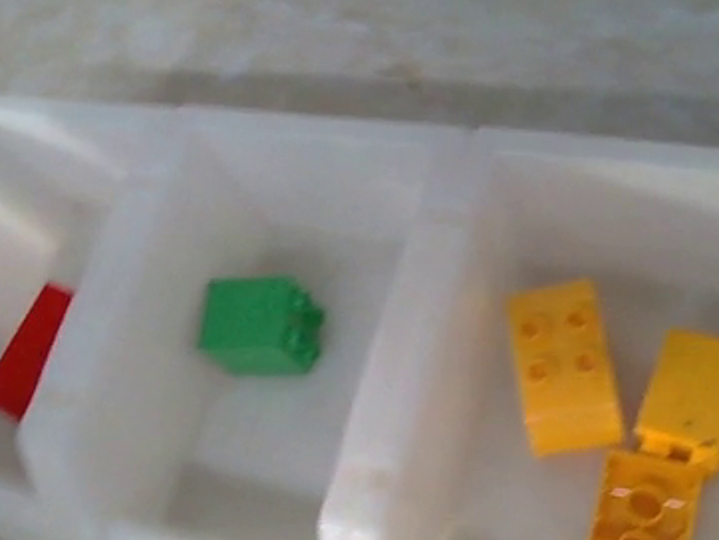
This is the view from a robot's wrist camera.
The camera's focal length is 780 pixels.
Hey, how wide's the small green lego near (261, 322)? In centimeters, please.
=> 5.0 cm
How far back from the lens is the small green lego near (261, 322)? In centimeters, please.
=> 31.5 cm
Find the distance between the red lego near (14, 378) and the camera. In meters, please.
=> 0.357 m
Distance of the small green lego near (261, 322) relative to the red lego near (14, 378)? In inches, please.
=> 5.1 in
